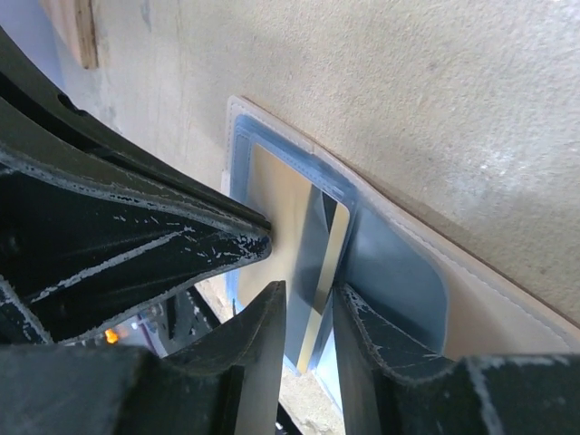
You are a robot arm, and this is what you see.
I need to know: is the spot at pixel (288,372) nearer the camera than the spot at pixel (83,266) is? No.
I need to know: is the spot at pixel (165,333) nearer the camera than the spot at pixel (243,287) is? No.
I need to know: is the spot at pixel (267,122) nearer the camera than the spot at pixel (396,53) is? No.
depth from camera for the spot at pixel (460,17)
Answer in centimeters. 8.9 centimeters.
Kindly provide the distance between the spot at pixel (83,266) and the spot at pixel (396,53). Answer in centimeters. 11.3 centimeters.
